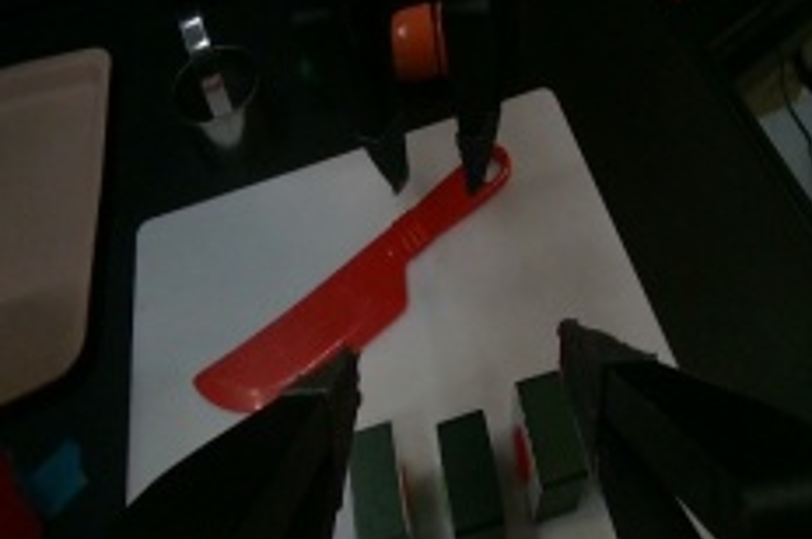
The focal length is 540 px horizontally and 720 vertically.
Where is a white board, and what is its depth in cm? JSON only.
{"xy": [264, 243], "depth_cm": 31.2}
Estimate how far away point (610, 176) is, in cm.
32.2
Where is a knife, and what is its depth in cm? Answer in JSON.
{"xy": [351, 320], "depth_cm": 28.6}
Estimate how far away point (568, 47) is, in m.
0.37
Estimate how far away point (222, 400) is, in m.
0.27
